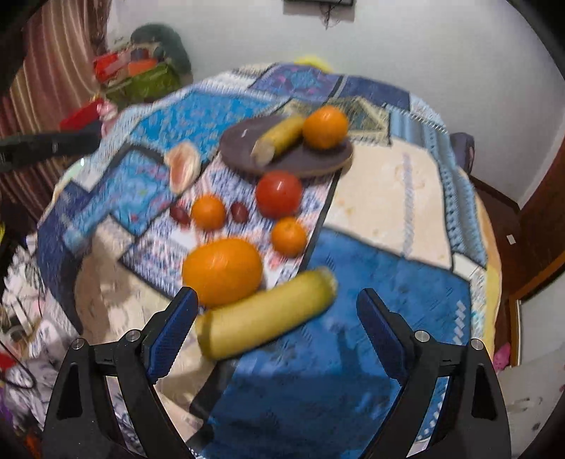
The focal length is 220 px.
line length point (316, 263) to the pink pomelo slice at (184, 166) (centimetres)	20.7
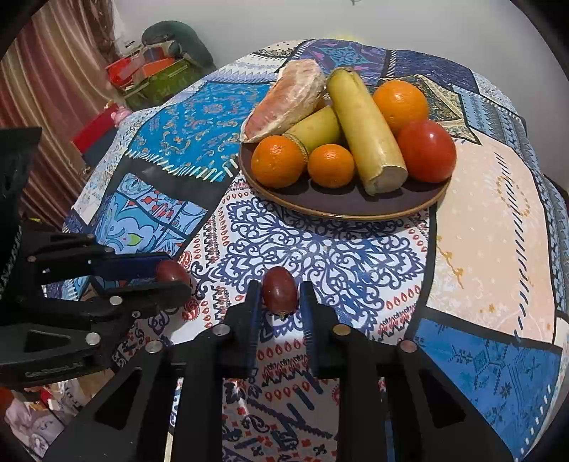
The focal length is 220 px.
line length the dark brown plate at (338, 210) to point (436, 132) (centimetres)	9.3
